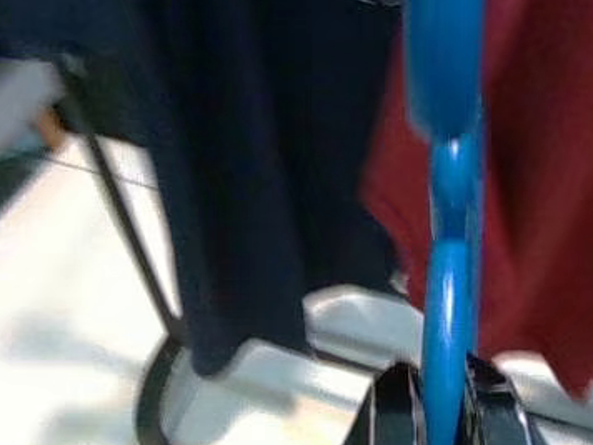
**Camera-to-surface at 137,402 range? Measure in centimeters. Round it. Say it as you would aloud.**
eighty-one centimetres

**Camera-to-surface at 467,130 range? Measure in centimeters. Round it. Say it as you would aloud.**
nine centimetres

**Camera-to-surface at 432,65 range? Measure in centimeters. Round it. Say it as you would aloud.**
nine centimetres

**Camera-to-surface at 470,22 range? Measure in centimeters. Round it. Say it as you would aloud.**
eight centimetres

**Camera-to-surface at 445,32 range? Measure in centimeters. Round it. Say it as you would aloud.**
eight centimetres

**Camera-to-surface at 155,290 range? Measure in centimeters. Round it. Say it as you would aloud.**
seventy-seven centimetres

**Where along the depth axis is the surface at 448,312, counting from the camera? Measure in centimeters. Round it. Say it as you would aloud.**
nine centimetres

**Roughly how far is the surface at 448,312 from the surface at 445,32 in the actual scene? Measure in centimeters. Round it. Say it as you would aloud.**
four centimetres

